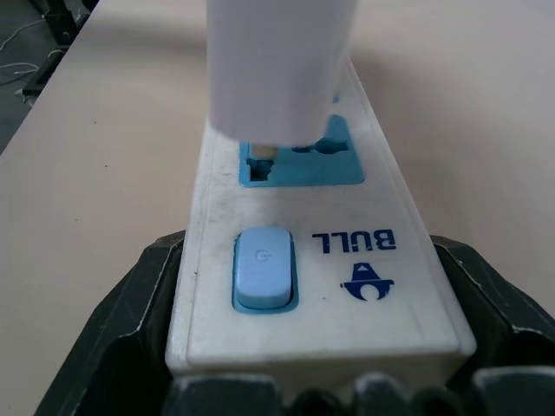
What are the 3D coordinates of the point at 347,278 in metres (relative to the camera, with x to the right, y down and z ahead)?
(0.015, 0.014, 0.068)

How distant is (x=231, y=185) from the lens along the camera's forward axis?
0.086 meters

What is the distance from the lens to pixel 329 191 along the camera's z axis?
0.084 meters

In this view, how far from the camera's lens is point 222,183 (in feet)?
0.287

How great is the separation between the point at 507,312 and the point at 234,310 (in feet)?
0.161

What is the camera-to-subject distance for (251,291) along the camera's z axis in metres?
0.064

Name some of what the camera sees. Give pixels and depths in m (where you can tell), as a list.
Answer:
- charger [277,69]
- blue socket [299,160]: 0.093 m
- blue switch [264,269]: 0.067 m
- power strip [381,285]: 0.067 m

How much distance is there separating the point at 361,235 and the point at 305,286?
1.8 centimetres

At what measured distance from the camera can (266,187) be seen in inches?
3.36

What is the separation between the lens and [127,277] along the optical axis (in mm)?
75

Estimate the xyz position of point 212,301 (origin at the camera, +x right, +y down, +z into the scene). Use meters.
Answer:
(-0.011, 0.018, 0.064)

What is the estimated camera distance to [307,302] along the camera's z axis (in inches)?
2.55

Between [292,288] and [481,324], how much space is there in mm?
36

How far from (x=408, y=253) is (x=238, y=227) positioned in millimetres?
37

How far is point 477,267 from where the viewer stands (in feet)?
0.235
